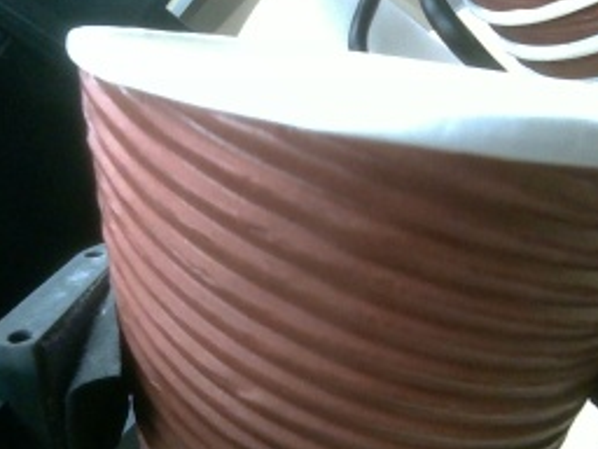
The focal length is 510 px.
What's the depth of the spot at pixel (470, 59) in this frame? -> 14.3cm
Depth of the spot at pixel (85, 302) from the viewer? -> 7.2cm
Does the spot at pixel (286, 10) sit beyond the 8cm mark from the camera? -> yes
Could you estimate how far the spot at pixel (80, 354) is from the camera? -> 6.9cm
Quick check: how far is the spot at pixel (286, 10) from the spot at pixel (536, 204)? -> 15.0cm
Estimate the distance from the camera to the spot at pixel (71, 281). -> 7.7cm
